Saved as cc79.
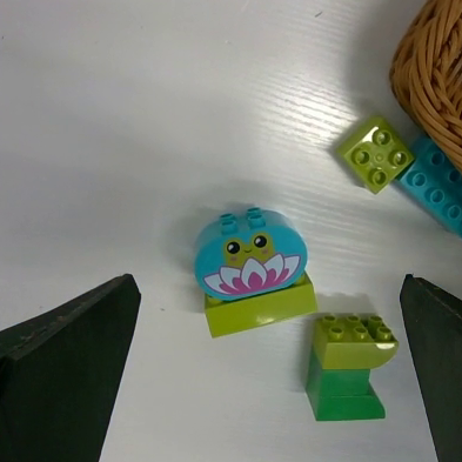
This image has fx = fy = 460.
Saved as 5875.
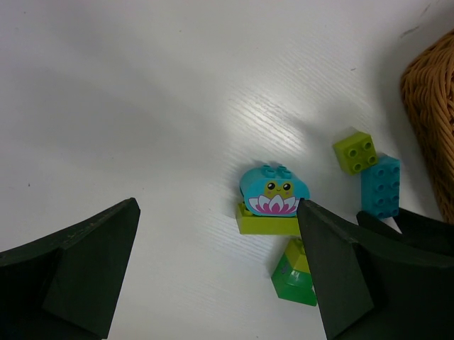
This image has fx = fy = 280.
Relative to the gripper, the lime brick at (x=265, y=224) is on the right.
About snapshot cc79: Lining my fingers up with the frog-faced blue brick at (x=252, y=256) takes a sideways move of 1.3 cm to the left.
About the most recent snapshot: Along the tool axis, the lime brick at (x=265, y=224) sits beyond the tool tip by 5.1 cm.
